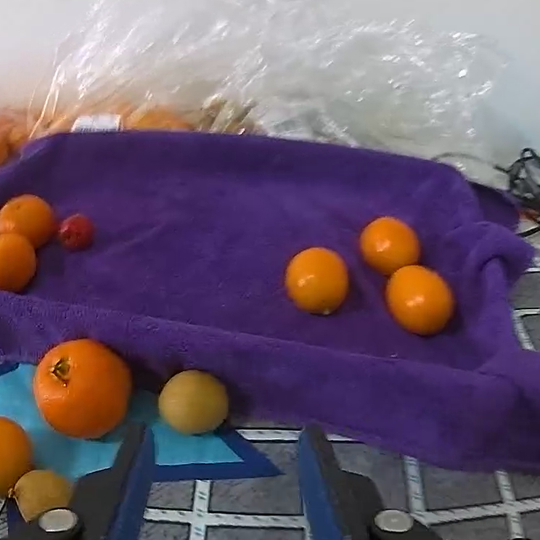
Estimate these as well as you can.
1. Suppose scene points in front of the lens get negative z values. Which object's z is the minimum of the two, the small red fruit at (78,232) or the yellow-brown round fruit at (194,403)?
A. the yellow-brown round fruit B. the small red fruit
B
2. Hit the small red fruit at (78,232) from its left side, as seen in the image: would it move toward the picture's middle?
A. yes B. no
A
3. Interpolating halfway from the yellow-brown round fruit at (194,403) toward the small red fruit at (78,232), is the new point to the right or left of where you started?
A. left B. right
A
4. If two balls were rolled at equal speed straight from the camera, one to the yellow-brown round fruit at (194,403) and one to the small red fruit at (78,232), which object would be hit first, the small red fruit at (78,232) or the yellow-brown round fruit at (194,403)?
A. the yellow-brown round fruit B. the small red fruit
A
